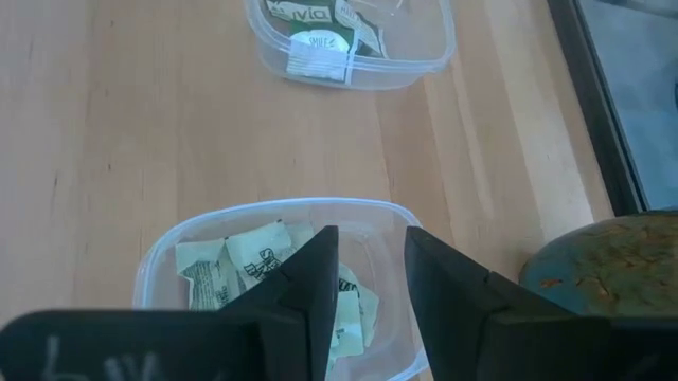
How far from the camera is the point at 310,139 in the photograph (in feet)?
0.784

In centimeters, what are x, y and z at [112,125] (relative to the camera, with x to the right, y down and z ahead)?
(-13.0, -3.7, 19.7)

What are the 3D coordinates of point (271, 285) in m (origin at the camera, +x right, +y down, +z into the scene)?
(-0.013, 0.018, 0.066)

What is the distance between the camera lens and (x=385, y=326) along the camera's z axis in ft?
0.719

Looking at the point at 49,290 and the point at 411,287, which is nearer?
the point at 411,287

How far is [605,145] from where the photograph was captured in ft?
1.107

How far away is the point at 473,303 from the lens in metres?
0.064

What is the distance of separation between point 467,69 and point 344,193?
0.575 ft

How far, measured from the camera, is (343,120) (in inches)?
9.92

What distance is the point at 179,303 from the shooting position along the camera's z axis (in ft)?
0.604

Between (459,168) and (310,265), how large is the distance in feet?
0.755

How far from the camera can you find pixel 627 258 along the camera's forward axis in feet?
0.607

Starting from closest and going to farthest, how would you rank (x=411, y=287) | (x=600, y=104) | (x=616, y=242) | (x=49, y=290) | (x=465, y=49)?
(x=411, y=287) → (x=49, y=290) → (x=616, y=242) → (x=465, y=49) → (x=600, y=104)

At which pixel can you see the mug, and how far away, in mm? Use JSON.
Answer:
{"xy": [609, 270], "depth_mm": 191}

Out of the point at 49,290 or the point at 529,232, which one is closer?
the point at 49,290

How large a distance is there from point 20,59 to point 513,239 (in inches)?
13.67

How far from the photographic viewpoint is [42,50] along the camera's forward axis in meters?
0.195

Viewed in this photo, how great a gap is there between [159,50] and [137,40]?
0.045 ft
